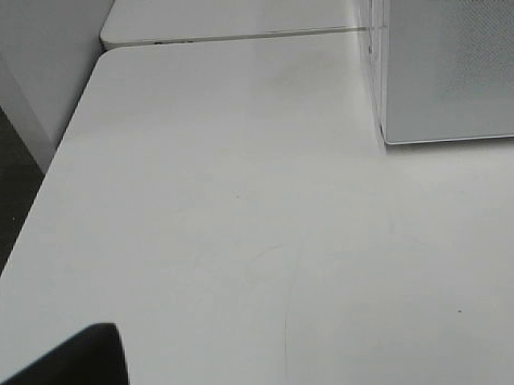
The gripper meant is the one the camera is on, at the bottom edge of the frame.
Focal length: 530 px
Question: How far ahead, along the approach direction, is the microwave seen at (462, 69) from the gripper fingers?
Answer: 14.4 in

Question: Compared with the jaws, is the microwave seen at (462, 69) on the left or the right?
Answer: right

